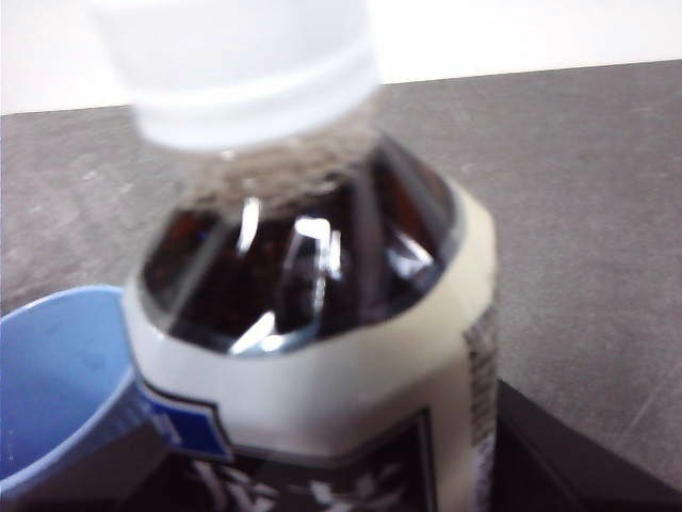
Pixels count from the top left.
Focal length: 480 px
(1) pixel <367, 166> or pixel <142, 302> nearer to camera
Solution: Pixel <142, 302>
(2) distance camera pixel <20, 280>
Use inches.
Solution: 15.8 inches
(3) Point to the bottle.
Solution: <320, 320>
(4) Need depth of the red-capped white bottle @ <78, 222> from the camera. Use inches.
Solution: I can't find the red-capped white bottle in this picture.
